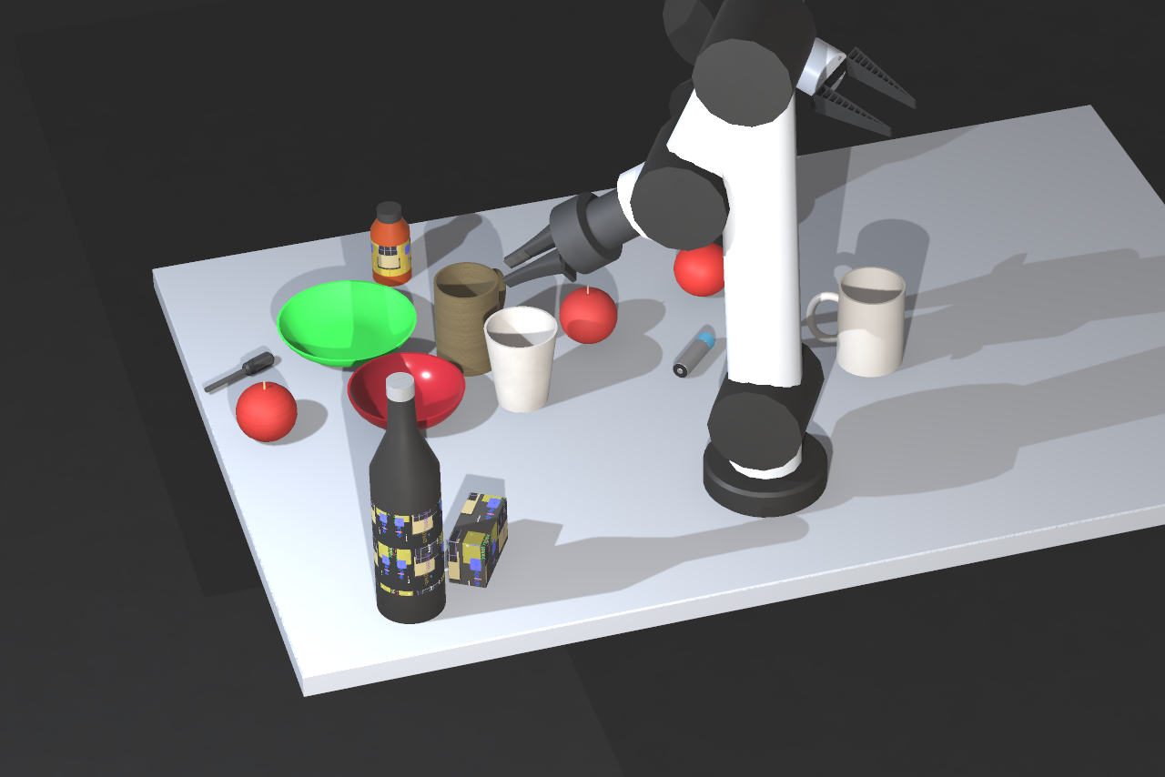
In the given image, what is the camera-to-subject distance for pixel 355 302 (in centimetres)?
485.8

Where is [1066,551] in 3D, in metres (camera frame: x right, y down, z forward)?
(0.689, 0.233, 5.756)

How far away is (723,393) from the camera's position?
176.24 inches

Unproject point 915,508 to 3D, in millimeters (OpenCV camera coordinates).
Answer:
(374, 135, 4546)

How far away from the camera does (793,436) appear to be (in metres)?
4.466

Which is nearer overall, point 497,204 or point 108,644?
point 108,644

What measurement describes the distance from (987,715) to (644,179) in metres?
1.407

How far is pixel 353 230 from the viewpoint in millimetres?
6438

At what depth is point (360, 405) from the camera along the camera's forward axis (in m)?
4.689

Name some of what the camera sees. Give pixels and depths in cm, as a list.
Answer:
- bottle (390, 246): 487.6 cm

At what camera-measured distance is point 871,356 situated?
4.729 m

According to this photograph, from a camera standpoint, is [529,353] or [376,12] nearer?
[529,353]

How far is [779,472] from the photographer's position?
14.874 feet

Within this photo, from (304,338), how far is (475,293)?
215 mm

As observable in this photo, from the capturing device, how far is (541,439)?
183.39 inches

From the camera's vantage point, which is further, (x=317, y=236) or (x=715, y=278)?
(x=317, y=236)

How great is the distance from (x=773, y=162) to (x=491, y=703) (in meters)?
1.426

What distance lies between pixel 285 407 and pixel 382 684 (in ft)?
3.263
